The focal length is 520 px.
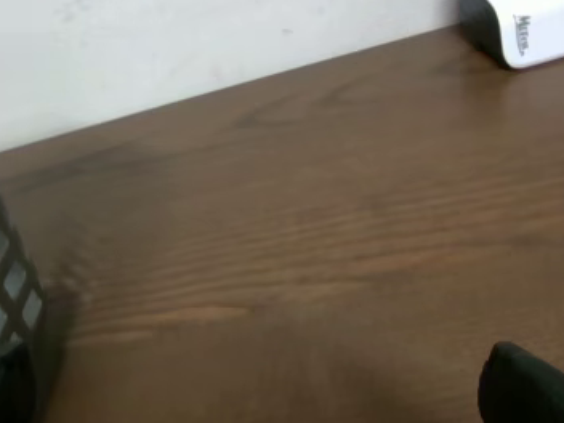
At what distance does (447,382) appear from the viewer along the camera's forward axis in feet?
0.829

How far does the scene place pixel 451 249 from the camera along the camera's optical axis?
31.7 cm

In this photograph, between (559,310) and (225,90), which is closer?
(559,310)

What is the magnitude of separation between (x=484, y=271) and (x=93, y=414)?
0.756 ft

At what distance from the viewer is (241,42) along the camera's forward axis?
1.856 ft

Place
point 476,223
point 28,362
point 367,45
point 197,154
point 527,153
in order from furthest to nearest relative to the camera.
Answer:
point 367,45, point 197,154, point 527,153, point 476,223, point 28,362

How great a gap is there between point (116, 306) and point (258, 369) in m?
0.120

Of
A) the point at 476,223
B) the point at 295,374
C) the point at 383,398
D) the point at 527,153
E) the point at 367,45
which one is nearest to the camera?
the point at 383,398

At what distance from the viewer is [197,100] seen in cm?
58.0

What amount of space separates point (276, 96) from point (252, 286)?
10.37 inches

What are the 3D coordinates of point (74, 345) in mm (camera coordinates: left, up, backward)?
(132, -85, -329)

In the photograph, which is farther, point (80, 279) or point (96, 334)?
point (80, 279)

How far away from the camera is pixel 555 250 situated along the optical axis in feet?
0.976

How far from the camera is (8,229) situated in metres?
0.275

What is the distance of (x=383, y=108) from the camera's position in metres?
0.465

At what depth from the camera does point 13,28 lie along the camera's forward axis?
53.6 centimetres

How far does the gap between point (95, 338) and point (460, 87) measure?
359 millimetres

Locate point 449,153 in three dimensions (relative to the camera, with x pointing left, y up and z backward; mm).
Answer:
(-124, 44, -391)

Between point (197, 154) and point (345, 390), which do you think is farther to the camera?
point (197, 154)

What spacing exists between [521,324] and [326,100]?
0.977 ft

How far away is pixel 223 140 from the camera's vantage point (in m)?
0.493

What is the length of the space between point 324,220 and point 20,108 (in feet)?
1.405

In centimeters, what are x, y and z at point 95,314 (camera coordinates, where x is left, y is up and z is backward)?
(12.6, -6.9, -34.7)
